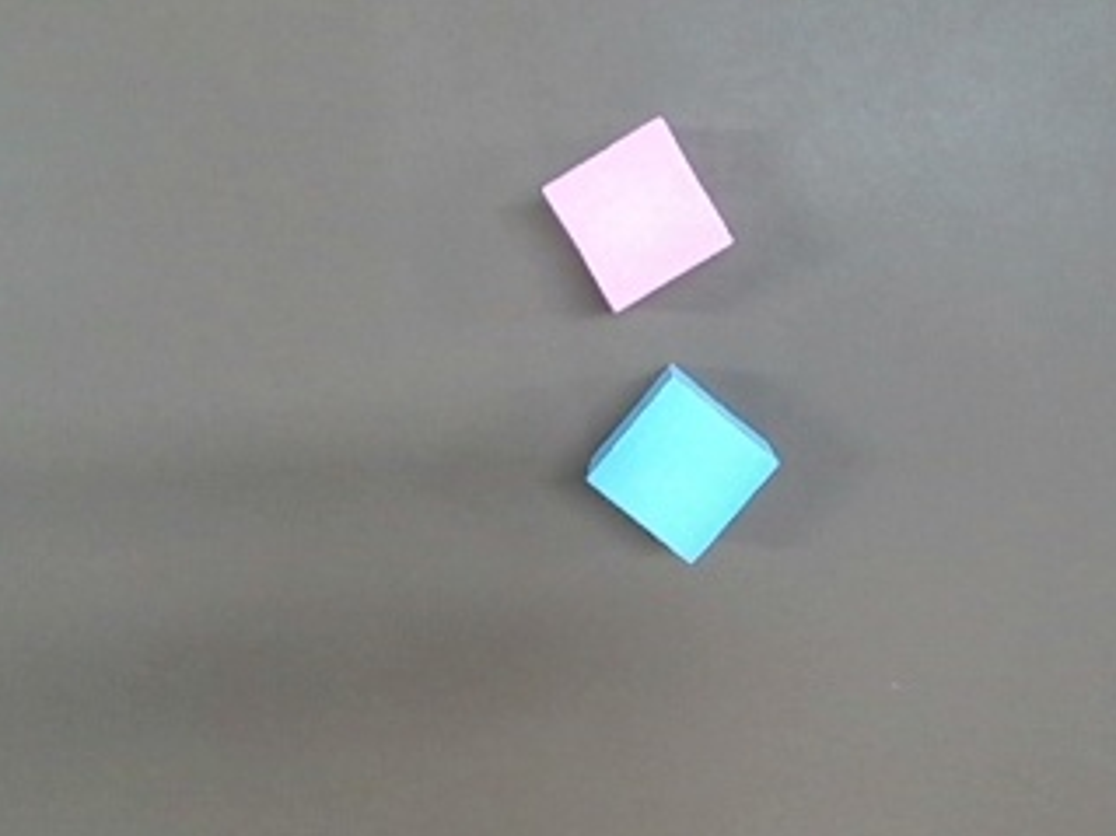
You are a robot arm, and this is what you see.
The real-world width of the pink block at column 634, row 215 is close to 5.7 cm.
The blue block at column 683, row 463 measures 6.1 cm across.
